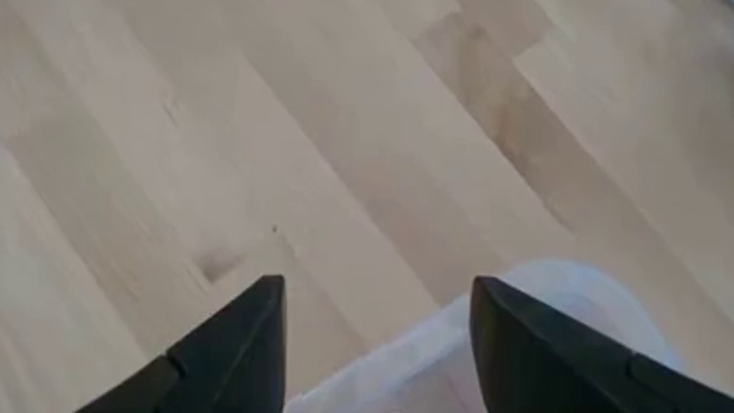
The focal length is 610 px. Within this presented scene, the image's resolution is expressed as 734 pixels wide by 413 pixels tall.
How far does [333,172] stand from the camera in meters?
0.357

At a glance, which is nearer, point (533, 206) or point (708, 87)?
point (533, 206)

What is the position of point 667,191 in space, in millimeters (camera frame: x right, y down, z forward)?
(189, -10, 398)

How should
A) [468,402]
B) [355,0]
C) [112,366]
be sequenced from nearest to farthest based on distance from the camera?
1. [112,366]
2. [468,402]
3. [355,0]

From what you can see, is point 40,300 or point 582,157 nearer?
point 40,300

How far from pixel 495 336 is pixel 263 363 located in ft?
0.120

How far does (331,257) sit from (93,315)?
5.06 inches

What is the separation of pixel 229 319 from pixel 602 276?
329 mm

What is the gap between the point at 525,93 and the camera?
0.398 m

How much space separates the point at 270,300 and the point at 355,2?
0.331 meters

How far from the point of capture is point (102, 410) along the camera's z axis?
61 mm

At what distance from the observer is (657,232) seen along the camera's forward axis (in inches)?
15.29

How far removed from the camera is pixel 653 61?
42.5 centimetres

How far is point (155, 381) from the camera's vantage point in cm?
6.7

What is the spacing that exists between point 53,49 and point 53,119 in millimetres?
44

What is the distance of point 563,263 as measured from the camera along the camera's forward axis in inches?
14.55

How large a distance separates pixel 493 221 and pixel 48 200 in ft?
0.823

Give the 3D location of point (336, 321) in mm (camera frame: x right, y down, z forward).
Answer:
(-17, 62, 333)

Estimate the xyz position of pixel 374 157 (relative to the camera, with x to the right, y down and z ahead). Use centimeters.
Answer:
(0.4, -2.9, 36.4)

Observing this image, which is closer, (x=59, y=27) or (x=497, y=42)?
(x=59, y=27)

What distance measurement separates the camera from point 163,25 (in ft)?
1.184

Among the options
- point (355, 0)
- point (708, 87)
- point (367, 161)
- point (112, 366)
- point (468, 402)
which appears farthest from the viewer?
point (708, 87)

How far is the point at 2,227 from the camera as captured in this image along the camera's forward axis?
0.311m
